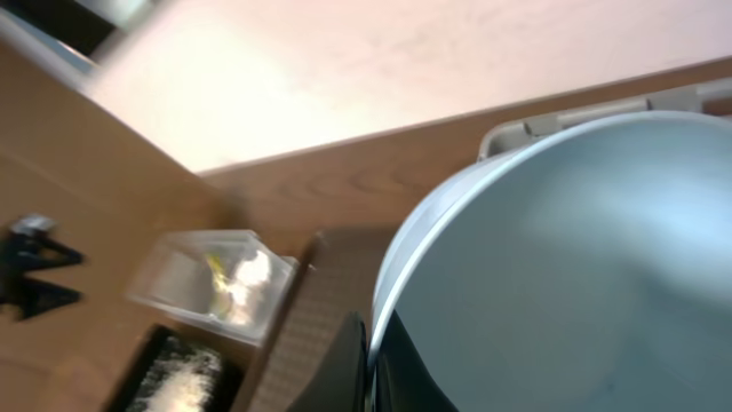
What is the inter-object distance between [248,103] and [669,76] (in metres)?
0.662

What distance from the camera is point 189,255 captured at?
73.3 centimetres

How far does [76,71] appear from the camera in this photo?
0.901 m

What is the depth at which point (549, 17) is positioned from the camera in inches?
16.15

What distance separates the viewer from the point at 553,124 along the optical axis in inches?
13.57

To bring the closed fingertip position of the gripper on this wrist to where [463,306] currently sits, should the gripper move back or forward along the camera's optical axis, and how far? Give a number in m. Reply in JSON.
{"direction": "forward", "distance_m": 0.034}

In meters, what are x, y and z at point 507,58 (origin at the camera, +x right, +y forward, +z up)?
(0.184, 0.468, 0.184)

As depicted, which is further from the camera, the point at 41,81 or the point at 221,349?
the point at 41,81

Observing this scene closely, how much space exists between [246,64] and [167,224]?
602 mm

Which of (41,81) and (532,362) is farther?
(41,81)

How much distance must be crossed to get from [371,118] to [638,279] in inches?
22.04

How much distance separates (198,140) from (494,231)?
97.1cm

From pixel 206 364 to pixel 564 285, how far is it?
1.944 ft

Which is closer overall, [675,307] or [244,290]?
[675,307]

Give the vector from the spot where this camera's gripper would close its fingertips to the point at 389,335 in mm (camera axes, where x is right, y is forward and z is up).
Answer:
(6, -19, 8)

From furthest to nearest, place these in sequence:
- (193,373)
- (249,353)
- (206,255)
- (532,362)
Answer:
(206,255) → (193,373) → (249,353) → (532,362)

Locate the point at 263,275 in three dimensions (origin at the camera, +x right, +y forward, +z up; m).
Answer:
(-0.157, 0.588, -0.112)

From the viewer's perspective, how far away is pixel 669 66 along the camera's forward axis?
1.344 feet

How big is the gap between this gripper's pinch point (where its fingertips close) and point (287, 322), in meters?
0.470

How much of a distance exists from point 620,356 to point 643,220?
51 mm

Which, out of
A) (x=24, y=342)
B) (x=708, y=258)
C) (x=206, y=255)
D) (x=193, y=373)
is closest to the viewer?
(x=708, y=258)

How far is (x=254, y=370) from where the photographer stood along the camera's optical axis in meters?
0.507

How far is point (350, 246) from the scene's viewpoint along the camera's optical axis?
546 mm

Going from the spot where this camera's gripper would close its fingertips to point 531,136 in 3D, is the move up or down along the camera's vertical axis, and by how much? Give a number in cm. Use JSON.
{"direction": "up", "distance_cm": 10.0}

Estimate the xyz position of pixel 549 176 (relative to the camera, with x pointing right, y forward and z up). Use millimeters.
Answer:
(58, 114, 8)

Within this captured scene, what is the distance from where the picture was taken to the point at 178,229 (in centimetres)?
97.3

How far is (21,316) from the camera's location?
0.525 m
